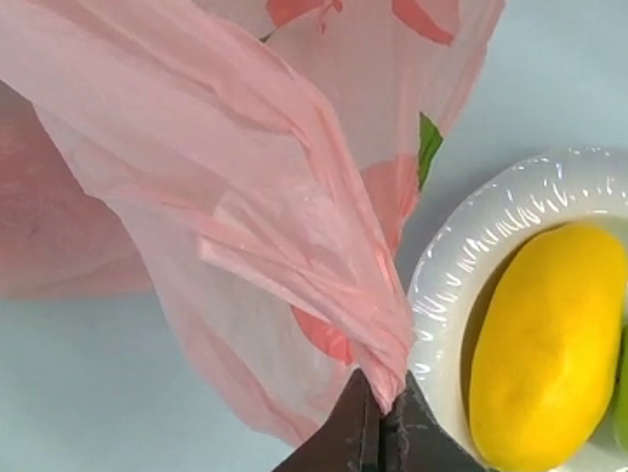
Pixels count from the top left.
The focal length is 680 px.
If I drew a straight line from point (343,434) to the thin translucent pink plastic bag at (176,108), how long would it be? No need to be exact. It comes to 0.07 m.
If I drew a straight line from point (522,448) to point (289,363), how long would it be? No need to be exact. It comes to 0.14 m.
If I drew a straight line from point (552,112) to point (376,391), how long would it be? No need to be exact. It comes to 0.27 m.
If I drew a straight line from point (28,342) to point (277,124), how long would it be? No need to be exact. It comes to 0.21 m.
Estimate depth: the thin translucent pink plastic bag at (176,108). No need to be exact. 0.14 m, roughly.
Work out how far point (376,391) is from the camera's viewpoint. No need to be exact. 0.12 m, roughly.
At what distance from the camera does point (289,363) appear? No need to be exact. 0.15 m or so.
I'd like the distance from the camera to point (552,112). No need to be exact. Close to 0.35 m.
